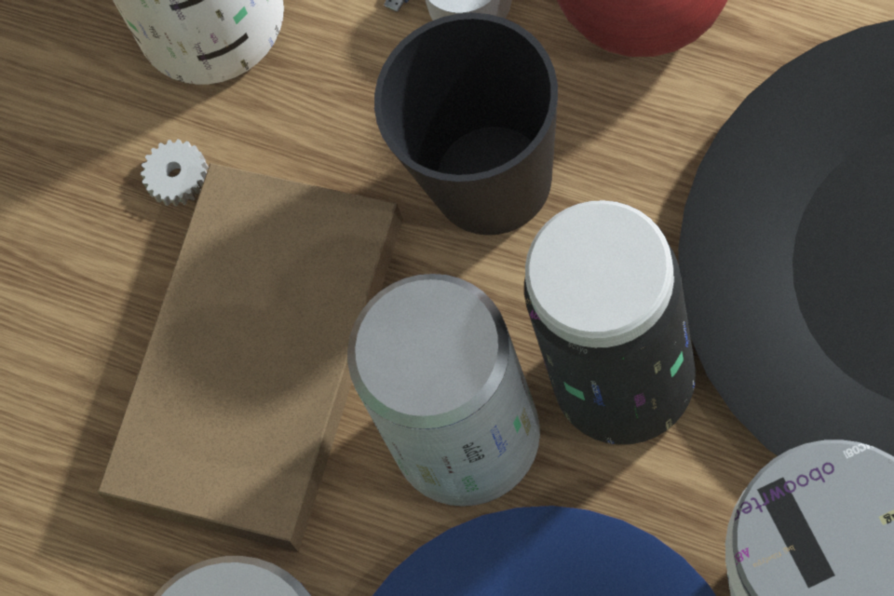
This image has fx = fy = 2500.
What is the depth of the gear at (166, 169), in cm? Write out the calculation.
Actual span ≈ 2.9 cm
Endpoints: (146, 162), (202, 182)
Span in the image = √((202 − 146)² + (182 − 162)²) = 59 px
Depth = focal length × actual span / span in the image = 2500 × 2.9 / 59 = 122.9 cm
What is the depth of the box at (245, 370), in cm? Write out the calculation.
Actual span ≈ 16.5 cm
Endpoints: (196, 526), (304, 183)
Span in the image = √((304 − 196)² + (526 − 183)²) = 360 px
Depth = focal length × actual span / span in the image = 2500 × 16.5 / 360 = 114.6 cm
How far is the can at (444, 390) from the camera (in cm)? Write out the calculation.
Actual span ≈ 6.4 cm
Endpoints: (373, 421), (518, 359)
Span in the image = √((518 − 373)² + (421 − 359)²) = 158 px
Depth = focal length × actual span / span in the image = 2500 × 6.4 / 158 = 101.3 cm
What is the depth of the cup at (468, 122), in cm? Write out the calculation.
Actual span ≈ 7.8 cm
Endpoints: (375, 116), (555, 129)
Span in the image = √((555 − 375)² + (129 − 116)²) = 180 px
Depth = focal length × actual span / span in the image = 2500 × 7.8 / 180 = 108.3 cm
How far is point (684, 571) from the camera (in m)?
1.06
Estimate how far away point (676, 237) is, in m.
1.13
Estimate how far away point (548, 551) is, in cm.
107.9
